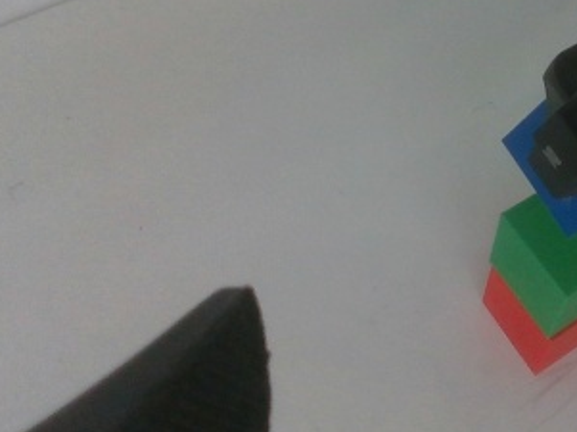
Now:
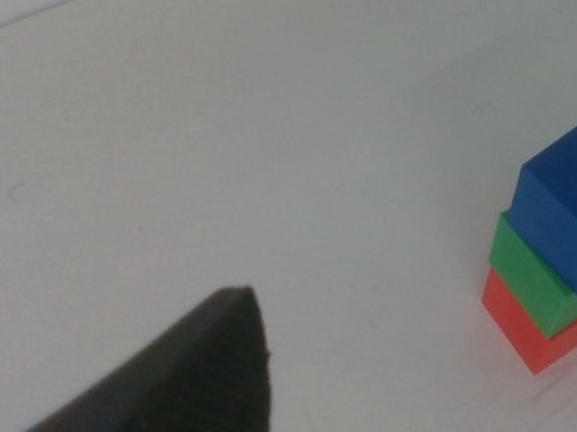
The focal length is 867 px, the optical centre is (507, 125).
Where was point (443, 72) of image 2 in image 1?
[444, 72]
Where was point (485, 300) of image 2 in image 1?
[486, 299]
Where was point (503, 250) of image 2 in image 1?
[503, 250]
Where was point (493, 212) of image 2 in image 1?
[494, 212]
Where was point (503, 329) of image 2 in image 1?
[503, 329]
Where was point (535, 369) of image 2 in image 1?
[536, 369]
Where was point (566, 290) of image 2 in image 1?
[567, 290]
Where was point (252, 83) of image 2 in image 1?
[252, 84]
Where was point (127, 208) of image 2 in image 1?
[128, 208]
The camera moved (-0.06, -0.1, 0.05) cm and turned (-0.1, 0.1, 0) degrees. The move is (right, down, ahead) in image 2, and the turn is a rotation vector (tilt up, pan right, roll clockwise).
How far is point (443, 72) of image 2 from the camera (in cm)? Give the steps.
Match in image 1: (444, 72)
Lens distortion: small
Without the rotation = (444, 72) rotated by (0.1, -0.1, 0) degrees = (442, 70)
Shift in y = 70 − 72 = -2 px, too small to triangulate
Depth ≈ 61.4 cm
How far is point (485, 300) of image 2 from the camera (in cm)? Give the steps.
Match in image 1: (486, 299)
Lens distortion: small
Without the rotation = (486, 299) rotated by (0.1, -0.1, 0) degrees = (484, 297)
Shift in y = 297 − 300 = -3 px, too small to triangulate
Depth ≈ 49.0 cm
